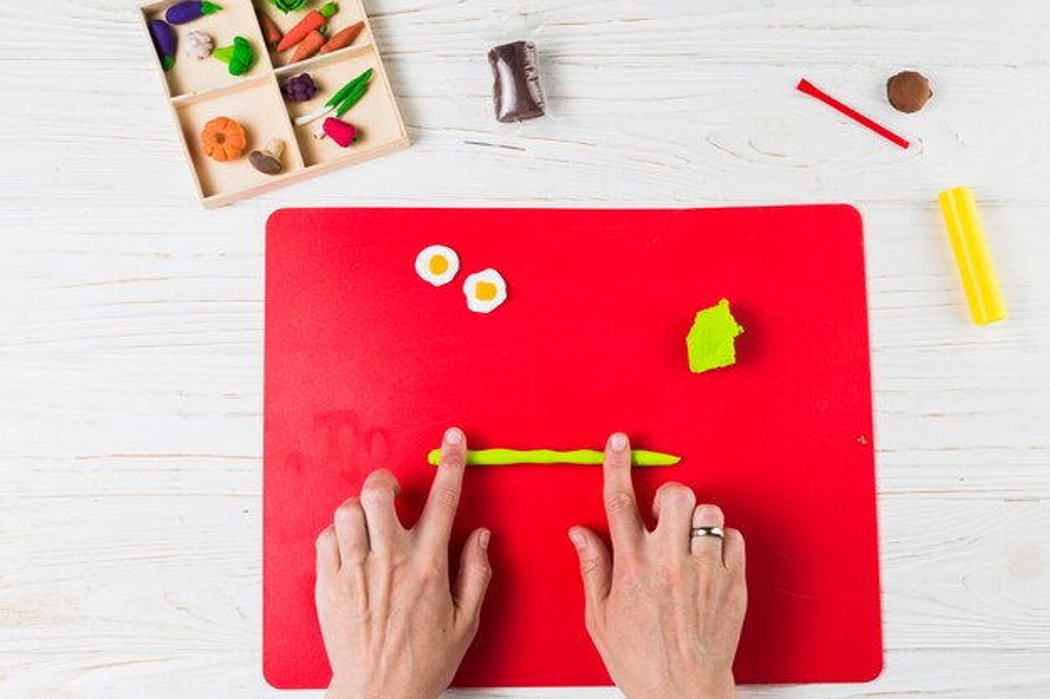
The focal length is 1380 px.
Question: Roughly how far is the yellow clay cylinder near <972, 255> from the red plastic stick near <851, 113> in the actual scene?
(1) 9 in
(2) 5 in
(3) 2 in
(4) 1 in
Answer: 2

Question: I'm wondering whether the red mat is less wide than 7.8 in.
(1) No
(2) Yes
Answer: 1

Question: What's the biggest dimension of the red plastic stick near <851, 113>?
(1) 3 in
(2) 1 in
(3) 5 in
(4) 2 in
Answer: 1

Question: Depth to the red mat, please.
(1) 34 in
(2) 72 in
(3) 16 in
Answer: 1

